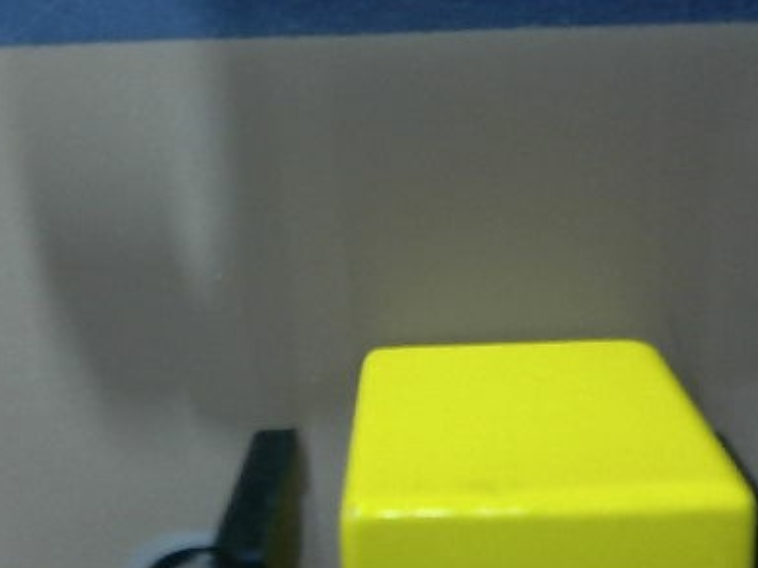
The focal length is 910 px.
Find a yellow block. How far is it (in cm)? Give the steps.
Location: (545, 498)
Edge pixels: (344, 495), (753, 495)
Apparent span = 753 - 344 = 409 px
Real span ≈ 5.0 cm
Depth = focal length · real span / apparent span = 910 · 5.0 / 409 = 11.1 cm
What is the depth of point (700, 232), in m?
0.16
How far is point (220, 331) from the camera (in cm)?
16.3
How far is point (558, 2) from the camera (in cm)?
14.8
